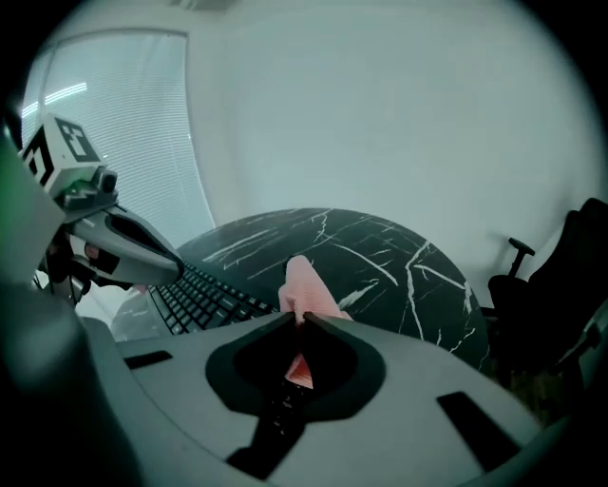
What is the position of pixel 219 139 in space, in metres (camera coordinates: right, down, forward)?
(-0.698, -0.854, 0.944)

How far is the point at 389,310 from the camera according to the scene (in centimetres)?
16.5

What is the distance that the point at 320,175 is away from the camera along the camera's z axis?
0.772m

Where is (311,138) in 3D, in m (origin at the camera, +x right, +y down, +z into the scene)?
(0.041, -0.570, 0.690)

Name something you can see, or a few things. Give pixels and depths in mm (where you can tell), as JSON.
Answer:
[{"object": "keyboard", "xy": [203, 297], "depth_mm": 194}, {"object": "cloth", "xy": [307, 289]}]

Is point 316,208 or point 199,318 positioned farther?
point 316,208

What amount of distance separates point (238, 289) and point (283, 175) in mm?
859

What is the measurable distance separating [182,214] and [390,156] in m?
1.359

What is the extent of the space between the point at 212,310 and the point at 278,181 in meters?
0.926

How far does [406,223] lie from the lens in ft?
2.110

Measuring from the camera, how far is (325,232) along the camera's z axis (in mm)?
391

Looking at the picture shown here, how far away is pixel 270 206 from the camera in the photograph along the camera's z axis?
109.1 centimetres

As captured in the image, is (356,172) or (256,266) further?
(356,172)

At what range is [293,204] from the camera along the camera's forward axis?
0.970 meters

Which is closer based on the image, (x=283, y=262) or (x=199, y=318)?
(x=199, y=318)

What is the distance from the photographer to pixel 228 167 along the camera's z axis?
3.563 ft

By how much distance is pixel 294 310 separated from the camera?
0.107 metres
